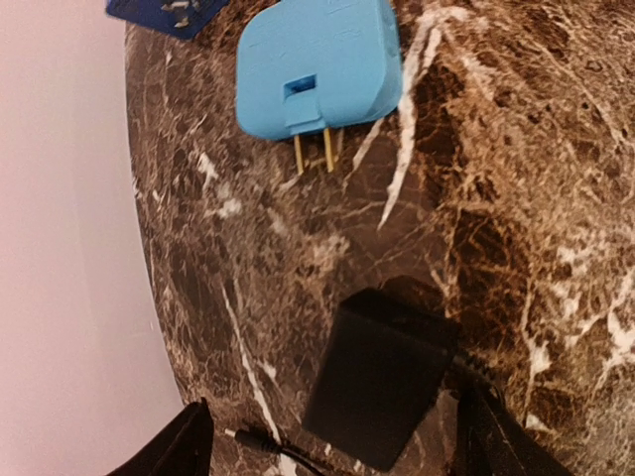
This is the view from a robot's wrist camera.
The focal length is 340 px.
So how far away from us is point column 60, row 338 in this picture? (Unit: centimeters) about 17.7cm
So how far away from us is point column 348, row 54 in this picture? (Unit: centimeters) about 9.8cm
So how far away from us is point column 450, row 409 in this picture? (Unit: centimeters) about 10.0cm
So how far away from us is point column 267, row 42 in this picture? (Unit: centimeters) about 11.8cm
So how far away from us is point column 528, row 107 in this picture? (Unit: centimeters) about 8.1cm
So how far away from us is point column 328, row 40 in this picture? (Unit: centimeters) about 10.2cm
Measure how far point column 60, row 338 and point column 348, row 54 are from each other. (Unit: centimeters) about 23.1cm
Along the viewing direction, how far away is point column 216, row 159? (Unit: centimeters) about 16.2cm
